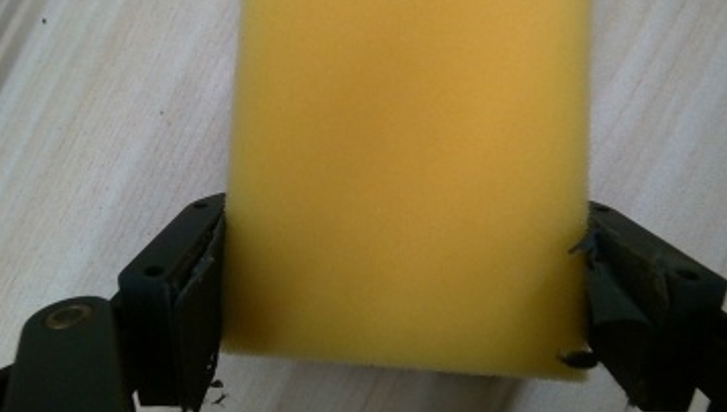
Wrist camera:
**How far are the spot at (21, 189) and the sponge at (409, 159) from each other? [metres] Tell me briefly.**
~0.112 m

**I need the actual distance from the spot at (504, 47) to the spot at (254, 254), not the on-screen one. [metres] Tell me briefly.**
Just about 0.061 m.

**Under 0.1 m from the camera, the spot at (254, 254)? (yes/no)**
yes

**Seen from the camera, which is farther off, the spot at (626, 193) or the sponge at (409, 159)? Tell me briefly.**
The spot at (626, 193), I'd say.

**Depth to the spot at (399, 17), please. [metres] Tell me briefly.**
0.082 m, roughly.

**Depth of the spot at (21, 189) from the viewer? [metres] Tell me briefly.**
0.121 m, roughly.

